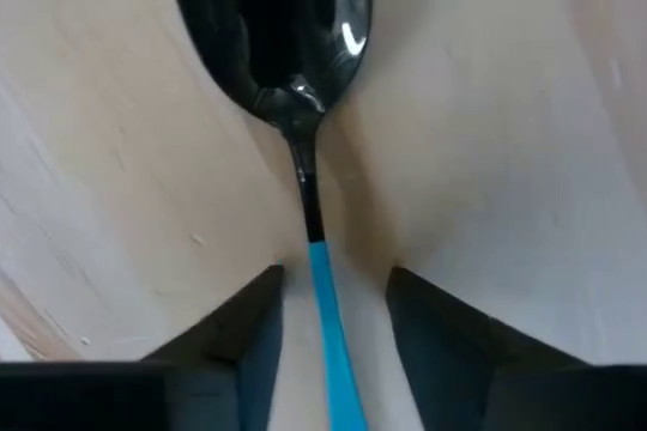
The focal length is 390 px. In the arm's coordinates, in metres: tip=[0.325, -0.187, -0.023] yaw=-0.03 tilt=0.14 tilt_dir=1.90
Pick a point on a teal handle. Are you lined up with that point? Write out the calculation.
Teal handle: at (333, 347)
Spot straight below the gripper: (344, 286)
Error right in the image ≈ -0.003 m
Error up in the image ≈ -0.012 m
Image right, in the arm's axes = (cos(yaw), sin(yaw)) = (cos(-0.03), sin(-0.03)) = (1.000, -0.030)
Image up, in the arm's axes = (-sin(yaw), cos(yaw)) = (0.030, 1.000)
Move = error right * image right + error up * image up = -0.003 * (1.000, -0.030) + (-0.012) * (0.030, 1.000) = (-0.003, -0.012) m
Goal = tip + move = (0.325, -0.187) + (-0.003, -0.012) = (0.322, -0.199) m
Length of the move = sqrt((-0.003)^2 + (-0.012)^2) = 0.012 m
Lined up (within 0.02 m)? 0.012 < 0.02, so yes
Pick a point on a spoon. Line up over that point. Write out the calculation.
Spoon: at (304, 180)
Spot straight below the gripper: (344, 286)
Error right in the image ≈ -0.010 m
Error up in the image ≈ 0.032 m
Image right, in the arm's axes = (cos(yaw), sin(yaw)) = (cos(-0.03), sin(-0.03)) = (1.000, -0.030)
Image up, in the arm's axes = (-sin(yaw), cos(yaw)) = (0.030, 1.000)
Move = error right * image right + error up * image up = -0.010 * (1.000, -0.030) + 0.032 * (0.030, 1.000) = (-0.009, 0.032) m
Goal = tip + move = (0.325, -0.187) + (-0.009, 0.032) = (0.316, -0.155) m
Length of the move = sqrt((-0.009)^2 + 0.032^2) = 0.033 m
Lined up before moving (within 0.02 m)? 0.033 >= 0.02, so no
